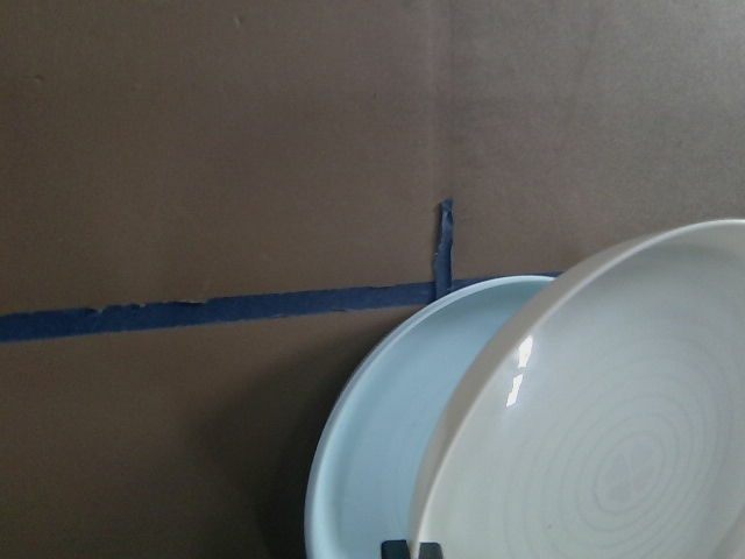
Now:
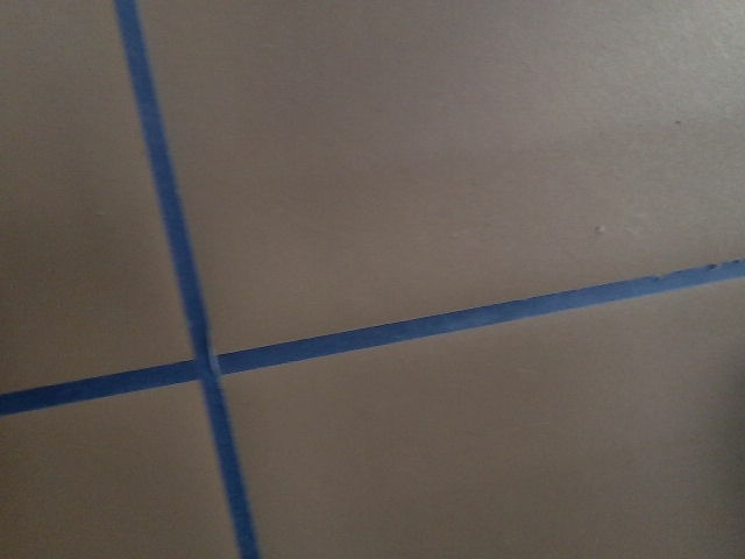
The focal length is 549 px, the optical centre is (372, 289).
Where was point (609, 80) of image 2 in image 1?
out of view
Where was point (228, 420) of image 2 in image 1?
out of view
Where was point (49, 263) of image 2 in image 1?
out of view
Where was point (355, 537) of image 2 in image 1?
out of view
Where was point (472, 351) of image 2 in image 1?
out of view
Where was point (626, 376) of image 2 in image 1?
out of view
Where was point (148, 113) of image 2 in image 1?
out of view
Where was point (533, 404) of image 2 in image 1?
out of view
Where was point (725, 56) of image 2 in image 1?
out of view
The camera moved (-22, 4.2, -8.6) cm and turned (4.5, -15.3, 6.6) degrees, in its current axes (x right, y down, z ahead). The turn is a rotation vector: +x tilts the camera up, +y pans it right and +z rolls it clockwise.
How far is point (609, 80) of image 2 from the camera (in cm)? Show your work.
Match in image 1: out of view, so can't triangulate
Depth ~ 29.1 cm
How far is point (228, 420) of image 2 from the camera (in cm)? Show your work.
Match in image 1: out of view, so can't triangulate
Depth ~ 27.5 cm
